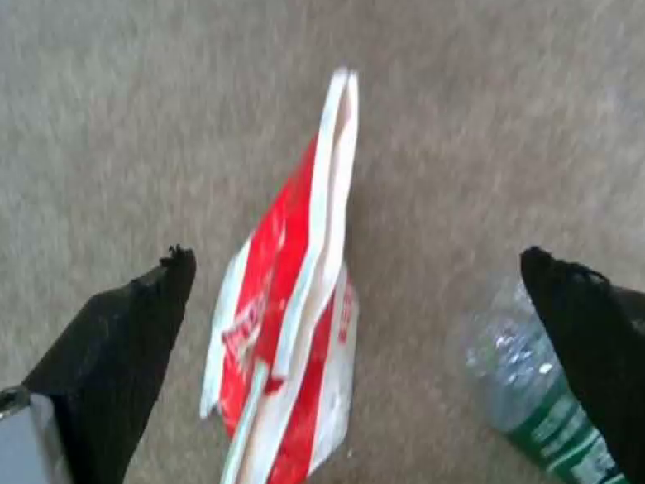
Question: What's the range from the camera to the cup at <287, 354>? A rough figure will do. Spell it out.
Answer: sixteen centimetres

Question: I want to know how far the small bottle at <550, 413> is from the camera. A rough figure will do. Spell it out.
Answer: seventeen centimetres

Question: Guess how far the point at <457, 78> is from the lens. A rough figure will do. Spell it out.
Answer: twenty-eight centimetres

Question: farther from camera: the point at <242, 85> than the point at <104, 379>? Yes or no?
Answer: yes

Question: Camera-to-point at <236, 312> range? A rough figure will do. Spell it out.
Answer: twenty-two centimetres

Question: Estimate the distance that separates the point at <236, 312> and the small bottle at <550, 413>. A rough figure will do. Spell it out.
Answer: sixteen centimetres

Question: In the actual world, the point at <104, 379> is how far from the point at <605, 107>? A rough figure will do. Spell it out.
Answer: thirty-two centimetres

